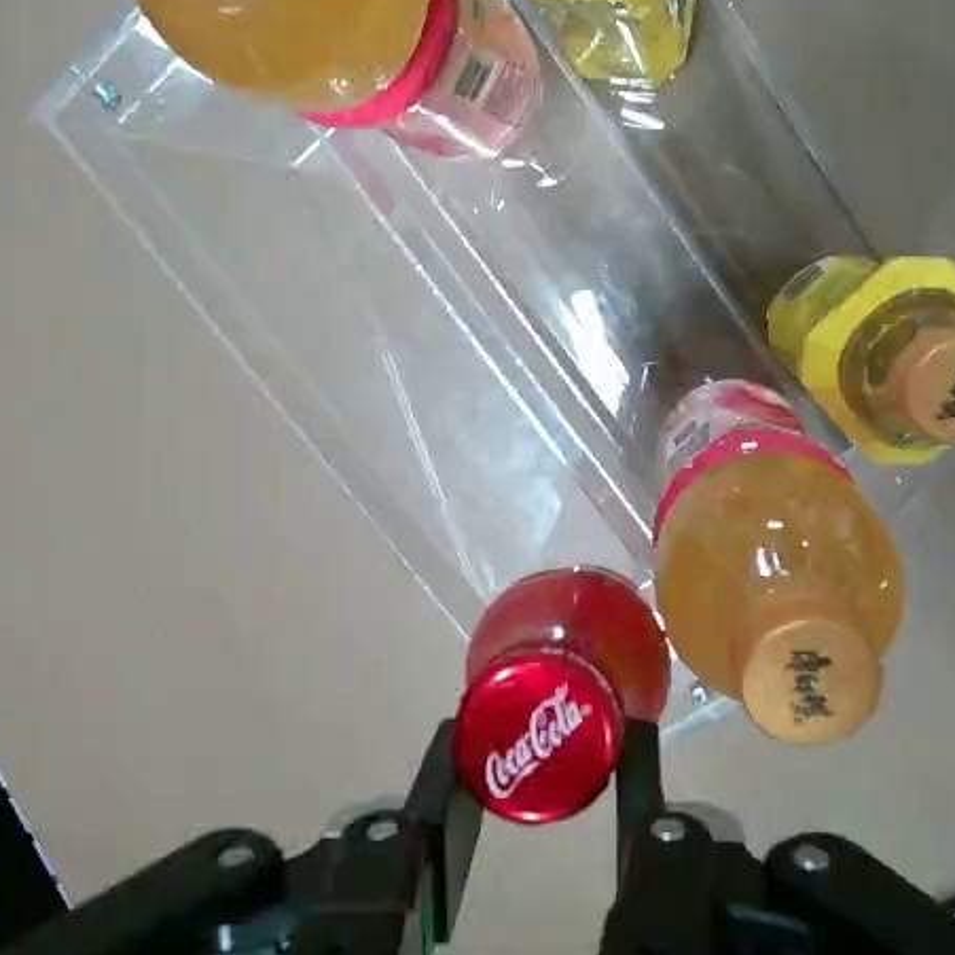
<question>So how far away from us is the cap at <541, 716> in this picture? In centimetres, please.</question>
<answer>13.3</answer>
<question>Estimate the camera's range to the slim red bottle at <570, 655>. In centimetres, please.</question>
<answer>13.6</answer>
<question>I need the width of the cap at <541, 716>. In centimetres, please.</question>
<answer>2.9</answer>
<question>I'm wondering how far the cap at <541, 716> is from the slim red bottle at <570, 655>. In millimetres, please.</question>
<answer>11</answer>
